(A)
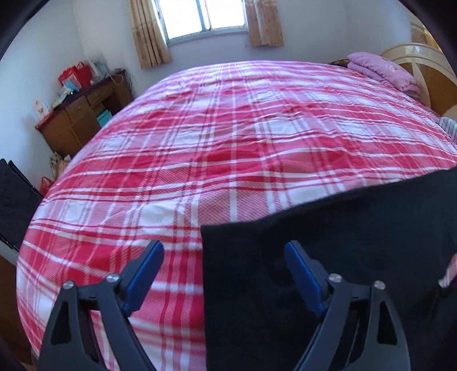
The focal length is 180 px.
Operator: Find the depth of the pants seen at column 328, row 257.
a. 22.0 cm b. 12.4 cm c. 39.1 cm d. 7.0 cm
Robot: b
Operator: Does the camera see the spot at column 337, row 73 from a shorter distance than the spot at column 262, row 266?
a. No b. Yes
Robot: a
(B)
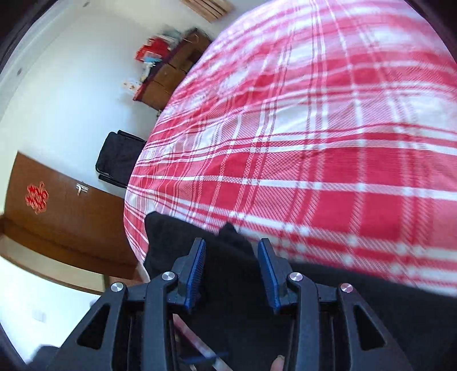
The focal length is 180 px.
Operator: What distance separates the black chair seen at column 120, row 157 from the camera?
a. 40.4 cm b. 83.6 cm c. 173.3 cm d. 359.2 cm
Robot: c
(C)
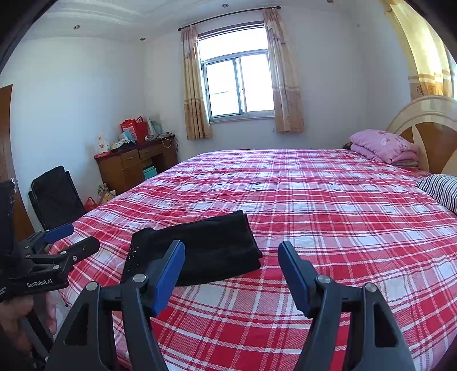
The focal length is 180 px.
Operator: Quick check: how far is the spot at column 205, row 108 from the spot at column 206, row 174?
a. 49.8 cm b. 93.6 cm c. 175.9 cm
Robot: c
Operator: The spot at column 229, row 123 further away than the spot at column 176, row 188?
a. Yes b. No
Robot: a
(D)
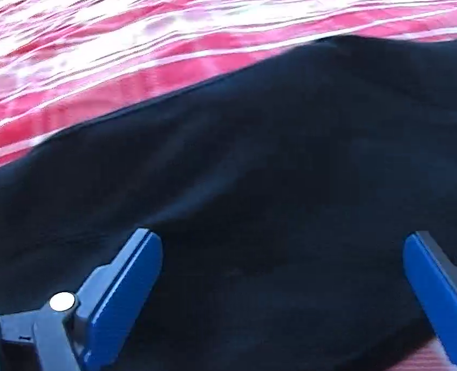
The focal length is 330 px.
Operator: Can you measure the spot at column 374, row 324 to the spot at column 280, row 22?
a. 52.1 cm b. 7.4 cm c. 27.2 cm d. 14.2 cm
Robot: c
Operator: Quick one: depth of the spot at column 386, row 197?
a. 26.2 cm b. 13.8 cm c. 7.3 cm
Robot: b
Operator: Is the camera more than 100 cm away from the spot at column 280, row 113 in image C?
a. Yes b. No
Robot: a
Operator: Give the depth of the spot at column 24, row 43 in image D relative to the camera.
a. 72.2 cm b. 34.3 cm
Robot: b
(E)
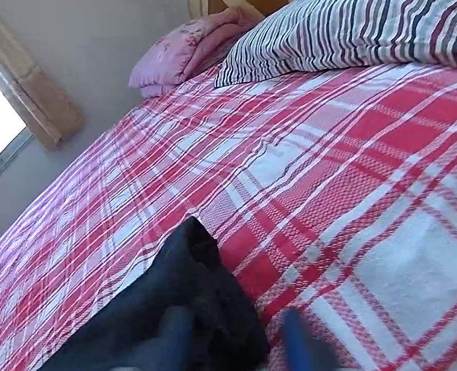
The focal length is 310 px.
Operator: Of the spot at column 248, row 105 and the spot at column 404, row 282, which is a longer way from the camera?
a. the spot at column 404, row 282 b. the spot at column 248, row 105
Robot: b
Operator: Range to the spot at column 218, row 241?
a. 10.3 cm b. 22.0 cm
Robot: b
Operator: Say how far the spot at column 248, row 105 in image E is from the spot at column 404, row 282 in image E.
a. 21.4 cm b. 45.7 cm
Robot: b
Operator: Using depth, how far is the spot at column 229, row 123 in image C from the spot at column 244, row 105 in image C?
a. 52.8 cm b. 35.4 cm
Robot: b
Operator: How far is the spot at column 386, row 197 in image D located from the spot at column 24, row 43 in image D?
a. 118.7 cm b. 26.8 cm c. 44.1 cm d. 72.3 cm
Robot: c
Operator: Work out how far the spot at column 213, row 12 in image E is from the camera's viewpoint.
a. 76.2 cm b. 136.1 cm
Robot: b
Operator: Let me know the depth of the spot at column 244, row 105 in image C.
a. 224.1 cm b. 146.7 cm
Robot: a
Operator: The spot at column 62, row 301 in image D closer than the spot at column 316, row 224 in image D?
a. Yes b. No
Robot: a
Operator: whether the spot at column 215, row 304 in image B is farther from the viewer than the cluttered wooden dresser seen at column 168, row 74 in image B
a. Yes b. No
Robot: b
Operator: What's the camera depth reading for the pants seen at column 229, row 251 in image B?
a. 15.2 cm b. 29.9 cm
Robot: a
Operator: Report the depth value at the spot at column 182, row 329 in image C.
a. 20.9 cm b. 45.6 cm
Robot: a
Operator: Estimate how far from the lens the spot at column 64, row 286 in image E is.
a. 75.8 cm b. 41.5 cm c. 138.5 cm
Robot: b
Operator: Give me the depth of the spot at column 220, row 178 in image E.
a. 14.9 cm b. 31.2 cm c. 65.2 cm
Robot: b
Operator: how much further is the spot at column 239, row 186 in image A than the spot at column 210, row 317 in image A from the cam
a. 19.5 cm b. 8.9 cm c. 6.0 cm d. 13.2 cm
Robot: b
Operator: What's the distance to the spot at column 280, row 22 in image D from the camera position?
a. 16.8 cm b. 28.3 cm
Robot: b
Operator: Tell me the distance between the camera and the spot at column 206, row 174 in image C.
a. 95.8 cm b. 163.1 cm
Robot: a
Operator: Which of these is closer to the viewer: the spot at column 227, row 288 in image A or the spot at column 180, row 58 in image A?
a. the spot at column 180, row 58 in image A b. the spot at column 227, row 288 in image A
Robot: b
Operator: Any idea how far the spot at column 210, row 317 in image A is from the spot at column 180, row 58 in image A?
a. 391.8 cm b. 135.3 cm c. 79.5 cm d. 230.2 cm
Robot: d
